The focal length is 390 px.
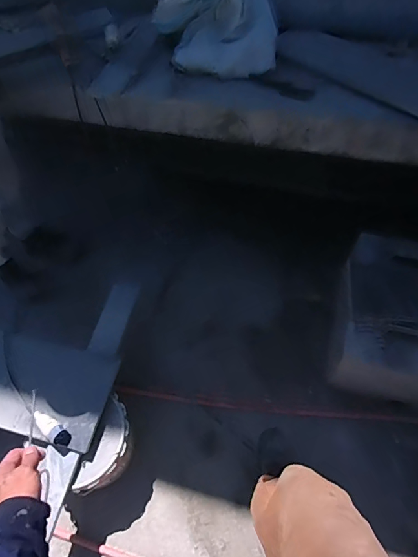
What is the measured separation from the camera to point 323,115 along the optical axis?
1120 mm

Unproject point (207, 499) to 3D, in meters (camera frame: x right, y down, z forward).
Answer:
(-0.007, 0.711, 1.256)

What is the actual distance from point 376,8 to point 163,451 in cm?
155.3

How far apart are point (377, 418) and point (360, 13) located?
128.4 cm

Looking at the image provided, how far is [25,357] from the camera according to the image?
125.8 centimetres

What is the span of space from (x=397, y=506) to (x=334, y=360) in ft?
1.57

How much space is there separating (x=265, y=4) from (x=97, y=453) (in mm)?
1407

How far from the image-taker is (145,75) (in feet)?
3.88

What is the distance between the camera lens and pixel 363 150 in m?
1.15

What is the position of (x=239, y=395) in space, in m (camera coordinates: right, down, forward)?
(0.111, 0.428, 1.430)

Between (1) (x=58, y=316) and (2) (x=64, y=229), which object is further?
(2) (x=64, y=229)

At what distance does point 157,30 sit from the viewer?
4.019 feet

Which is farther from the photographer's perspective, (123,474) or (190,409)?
(190,409)

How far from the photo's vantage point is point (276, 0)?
1218 mm

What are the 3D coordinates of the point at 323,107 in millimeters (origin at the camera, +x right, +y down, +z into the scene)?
(323, -483, 1109)

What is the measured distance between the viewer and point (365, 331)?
117.7cm

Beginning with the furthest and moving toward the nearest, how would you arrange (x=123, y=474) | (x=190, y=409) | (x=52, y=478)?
1. (x=190, y=409)
2. (x=123, y=474)
3. (x=52, y=478)

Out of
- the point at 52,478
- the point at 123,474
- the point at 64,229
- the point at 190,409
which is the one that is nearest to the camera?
the point at 52,478

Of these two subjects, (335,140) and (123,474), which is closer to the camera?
(335,140)

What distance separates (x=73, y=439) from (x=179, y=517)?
42.7 centimetres

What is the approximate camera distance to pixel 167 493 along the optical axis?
4.149ft

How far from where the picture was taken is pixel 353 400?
54.16 inches

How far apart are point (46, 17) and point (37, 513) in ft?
4.96
